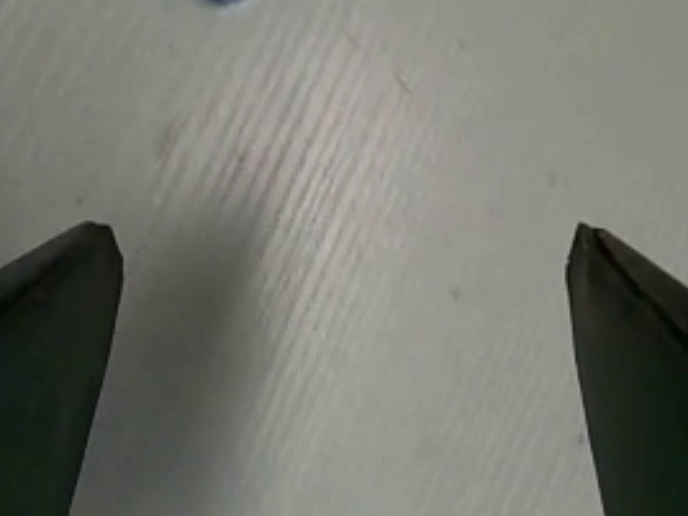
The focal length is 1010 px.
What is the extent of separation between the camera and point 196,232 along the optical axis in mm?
241

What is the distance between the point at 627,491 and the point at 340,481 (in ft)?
0.47

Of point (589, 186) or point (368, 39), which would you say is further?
point (589, 186)

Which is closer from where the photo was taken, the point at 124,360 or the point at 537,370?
the point at 124,360

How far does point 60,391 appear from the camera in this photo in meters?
0.13

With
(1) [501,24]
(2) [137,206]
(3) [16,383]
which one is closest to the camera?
(3) [16,383]

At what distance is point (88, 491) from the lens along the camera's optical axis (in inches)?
9.36

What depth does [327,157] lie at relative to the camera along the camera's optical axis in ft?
0.82

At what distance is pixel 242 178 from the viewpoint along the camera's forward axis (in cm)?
24.3

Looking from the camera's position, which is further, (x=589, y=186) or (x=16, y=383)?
(x=589, y=186)

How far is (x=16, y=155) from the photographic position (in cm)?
22.8

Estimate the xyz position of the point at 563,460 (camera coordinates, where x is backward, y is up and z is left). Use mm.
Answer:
(-273, -53, -59)

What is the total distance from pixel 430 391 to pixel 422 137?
0.212 feet

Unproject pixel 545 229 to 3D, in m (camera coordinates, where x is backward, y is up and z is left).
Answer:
(-0.267, 0.008, -0.054)

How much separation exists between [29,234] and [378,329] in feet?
0.28

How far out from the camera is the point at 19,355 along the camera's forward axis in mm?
114

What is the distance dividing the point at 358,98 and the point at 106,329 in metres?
0.12

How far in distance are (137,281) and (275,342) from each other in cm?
3.6

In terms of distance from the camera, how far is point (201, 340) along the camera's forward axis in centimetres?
24.3

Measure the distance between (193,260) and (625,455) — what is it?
14.1 centimetres

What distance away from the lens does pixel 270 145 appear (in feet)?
0.80

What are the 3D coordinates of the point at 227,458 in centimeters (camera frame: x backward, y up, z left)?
(-24.7, -4.7, 2.7)

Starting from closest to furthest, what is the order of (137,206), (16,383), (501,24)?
(16,383) → (137,206) → (501,24)
